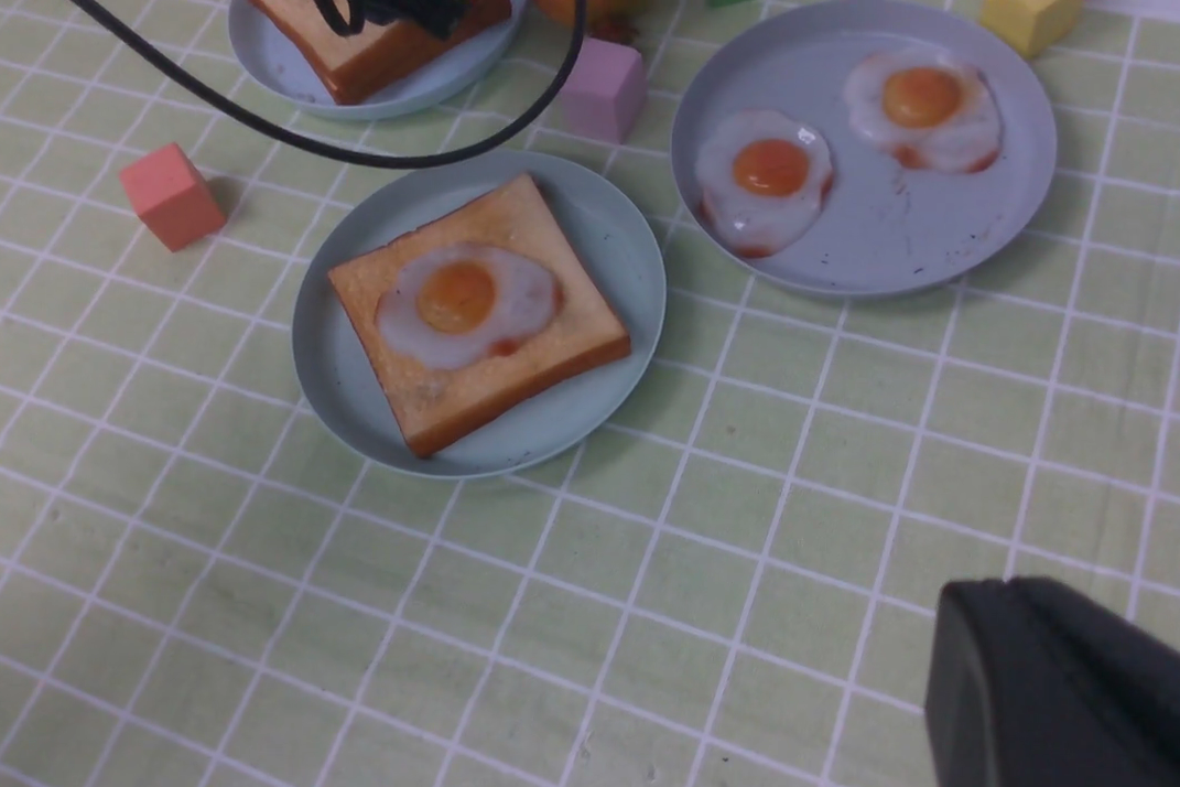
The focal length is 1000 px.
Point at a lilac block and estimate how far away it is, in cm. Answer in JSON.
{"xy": [606, 86], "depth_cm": 51.5}
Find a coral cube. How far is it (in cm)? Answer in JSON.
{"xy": [180, 213], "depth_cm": 53.4}
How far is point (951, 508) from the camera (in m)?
0.429
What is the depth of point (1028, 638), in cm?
9.6
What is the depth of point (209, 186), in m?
0.570
